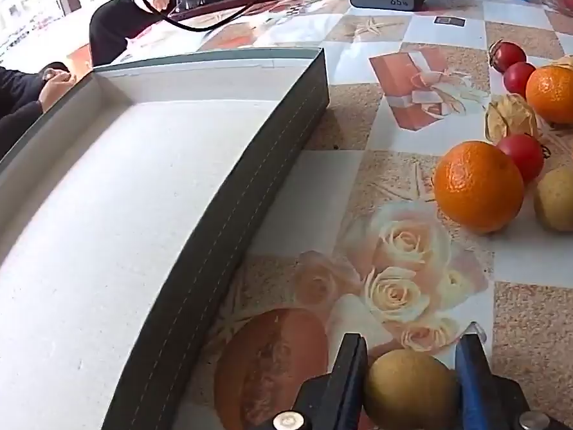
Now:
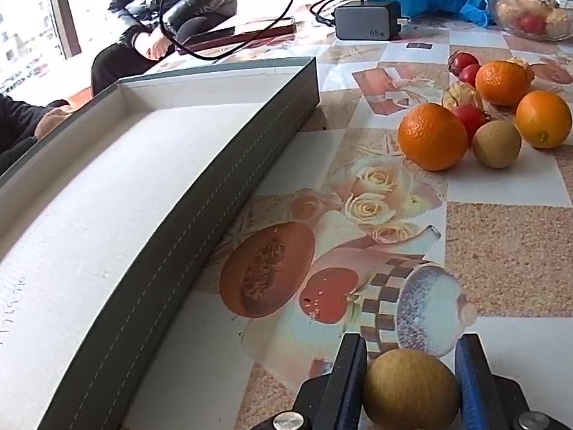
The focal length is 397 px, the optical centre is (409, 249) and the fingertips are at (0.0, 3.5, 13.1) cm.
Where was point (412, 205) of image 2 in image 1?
[450, 288]
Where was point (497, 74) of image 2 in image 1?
[556, 87]
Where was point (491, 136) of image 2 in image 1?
[558, 199]
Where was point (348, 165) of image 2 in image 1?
[367, 216]
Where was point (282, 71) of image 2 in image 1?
[282, 64]
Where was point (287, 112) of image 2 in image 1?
[291, 127]
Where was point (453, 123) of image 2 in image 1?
[508, 175]
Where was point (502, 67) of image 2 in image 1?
[563, 78]
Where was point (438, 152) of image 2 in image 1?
[488, 216]
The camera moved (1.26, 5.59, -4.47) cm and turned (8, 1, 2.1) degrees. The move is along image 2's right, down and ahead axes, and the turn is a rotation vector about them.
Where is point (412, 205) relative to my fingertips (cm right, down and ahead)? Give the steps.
Same point in image 1: (450, 288)
Lens distortion: small
Corrected for the turn = (450, 288) rotated by (-8, -1, -2.1) degrees = (446, 344)
Shift in y = 344 − 205 = 139 px
Pixels from centre = 344 − 249 = 95 px
Depth = (focal length × move down − pixels from centre × move ahead) / shift = (397 × 5.59 − 95 × (-4.47)) / 139 = (2219.23 − (-424.65)) / 139 = 2643.88 / 139 = 19.0 cm
Right of the camera = (x − centre x) × depth / focal length = (412 − 409) × 19.0 / 397 = 0.1 cm
Down from the camera = (y − centre y) × depth / focal length = (205 − 249) × 19.0 / 397 = -2.1 cm
From the fingertips = (right, down, depth) − fingertips = (0.1, -2.1, 19.0) − (0.0, 3.5, 13.1) = (0.1, -5.6, 5.9) cm
Between the fingers? no
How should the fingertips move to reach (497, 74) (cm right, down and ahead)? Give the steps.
Same point in image 1: (556, 87)
Lens distortion: noticeable, but triangulation still works here
Corrected for the turn = (556, 87) rotated by (-8, -1, -2.1) degrees = (537, 145)
Shift in y = 145 − 74 = 71 px
Pixels from centre = 145 − 249 = -104 px
Depth = (focal length × move down − pixels from centre × move ahead) / shift = (397 × 5.59 − (-104) × (-4.47)) / 71 = (2219.23 − 464.88) / 71 = 1754.35 / 71 = 24.7 cm
Right of the camera ≈ 6.0 cm
Down from the camera ≈ -12.0 cm
From the fingertips = (right, down, depth) − fingertips = (6.0, -12.0, 24.7) − (0.0, 3.5, 13.1) = (6.0, -15.5, 11.6) cm
Between the fingers? no
